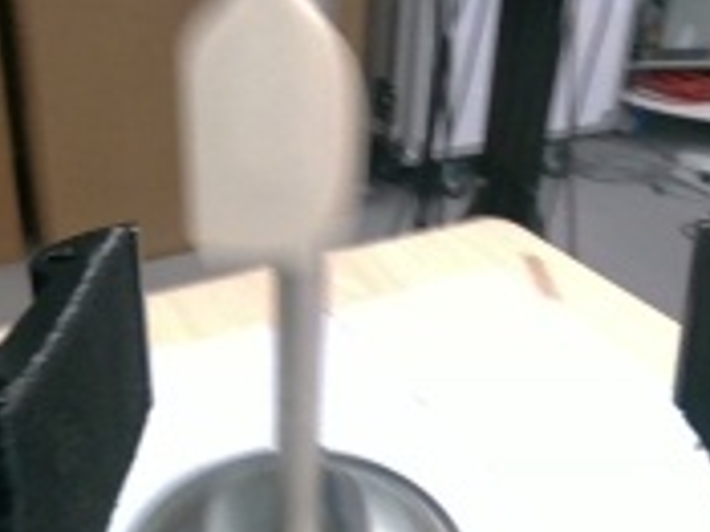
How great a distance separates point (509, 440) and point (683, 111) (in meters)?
2.474

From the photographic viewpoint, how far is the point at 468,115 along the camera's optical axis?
1951 mm

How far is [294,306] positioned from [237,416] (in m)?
0.171

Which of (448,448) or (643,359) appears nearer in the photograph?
(448,448)

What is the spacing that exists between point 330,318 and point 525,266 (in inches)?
6.77

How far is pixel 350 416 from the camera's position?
0.462 m

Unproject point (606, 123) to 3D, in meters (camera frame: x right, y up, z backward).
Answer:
(0.754, 0.428, -2.677)

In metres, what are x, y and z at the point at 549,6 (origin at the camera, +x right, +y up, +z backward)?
(0.290, 0.389, -1.324)

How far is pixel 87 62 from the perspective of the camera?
169.8 centimetres

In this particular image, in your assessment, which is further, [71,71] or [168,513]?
[71,71]

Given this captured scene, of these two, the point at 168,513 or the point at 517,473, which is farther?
the point at 517,473

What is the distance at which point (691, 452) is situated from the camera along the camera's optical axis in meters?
0.449

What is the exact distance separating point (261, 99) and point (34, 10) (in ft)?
4.985

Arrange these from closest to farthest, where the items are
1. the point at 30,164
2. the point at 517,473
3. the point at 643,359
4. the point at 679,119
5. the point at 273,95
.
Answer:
the point at 273,95, the point at 517,473, the point at 643,359, the point at 30,164, the point at 679,119

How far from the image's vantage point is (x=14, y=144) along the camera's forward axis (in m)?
1.858

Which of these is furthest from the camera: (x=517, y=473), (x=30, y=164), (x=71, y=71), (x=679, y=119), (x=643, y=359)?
(x=679, y=119)

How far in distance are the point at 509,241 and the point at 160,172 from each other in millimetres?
1332

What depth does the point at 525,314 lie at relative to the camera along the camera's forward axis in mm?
564

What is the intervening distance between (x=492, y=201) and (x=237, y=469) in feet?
3.719

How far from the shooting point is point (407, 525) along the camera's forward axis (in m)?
0.379

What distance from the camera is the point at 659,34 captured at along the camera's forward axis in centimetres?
296.6

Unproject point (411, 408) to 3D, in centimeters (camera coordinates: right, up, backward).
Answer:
(2.9, -7.5, -47.2)

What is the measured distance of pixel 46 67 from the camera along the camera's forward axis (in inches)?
65.38
